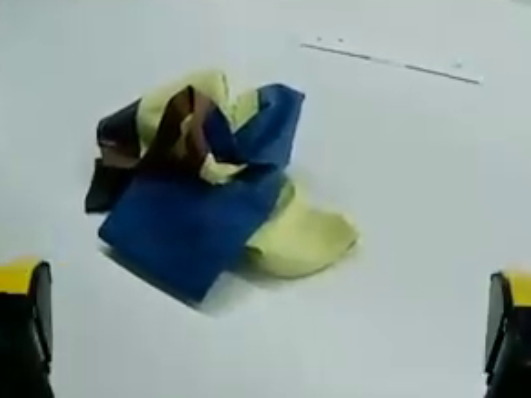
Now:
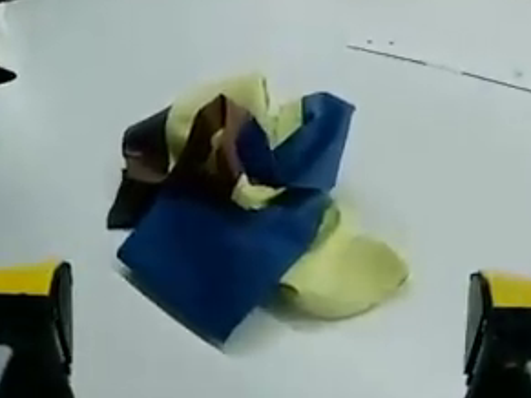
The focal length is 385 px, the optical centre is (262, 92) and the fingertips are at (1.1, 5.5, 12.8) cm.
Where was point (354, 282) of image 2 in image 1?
[311, 246]
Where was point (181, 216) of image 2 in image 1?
[155, 195]
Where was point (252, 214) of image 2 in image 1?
[218, 188]
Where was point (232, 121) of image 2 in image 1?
[199, 108]
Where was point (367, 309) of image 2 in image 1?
[322, 268]
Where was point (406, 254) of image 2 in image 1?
[354, 221]
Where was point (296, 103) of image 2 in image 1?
[252, 93]
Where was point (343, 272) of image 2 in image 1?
[301, 238]
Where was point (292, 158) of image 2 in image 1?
[251, 140]
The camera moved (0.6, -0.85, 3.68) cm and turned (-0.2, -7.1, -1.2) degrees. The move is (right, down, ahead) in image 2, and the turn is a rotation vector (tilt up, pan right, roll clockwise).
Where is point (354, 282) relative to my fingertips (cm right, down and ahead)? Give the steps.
In image 1: (311, 246)
Lens distortion: too large to triangulate
Depth: about 21.4 cm
Right of the camera: about 5.7 cm
Down from the camera: about 11.7 cm
Offset = (right, down, depth) - fingertips = (5.7, 11.7, 21.4) - (1.1, 5.5, 12.8) = (4.6, 6.2, 8.6) cm
Between the fingers? no
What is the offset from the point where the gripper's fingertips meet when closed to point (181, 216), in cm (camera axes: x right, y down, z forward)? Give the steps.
In image 1: (155, 195)
Lens distortion: small
Corrected for the turn = (155, 195) rotated by (0.2, 7.1, 1.2) degrees = (203, 189)
Disparity in y = 189 - 216 = -27 px
Pixels from centre = 189 - 92 = 97 px
Depth = (focal length * move down - pixels from centre * move ahead) / disparity = (385 * (-0.85) - 97 * 3.68) / (-27) = (-327.25 - 356.96) / (-27) = -684.21 / (-27) = 25.3 cm
Right of the camera: about -5.6 cm
Down from the camera: about 8.6 cm
Offset = (right, down, depth) - fingertips = (-5.6, 8.6, 25.3) - (1.1, 5.5, 12.8) = (-6.7, 3.1, 12.5) cm
Between the fingers? no
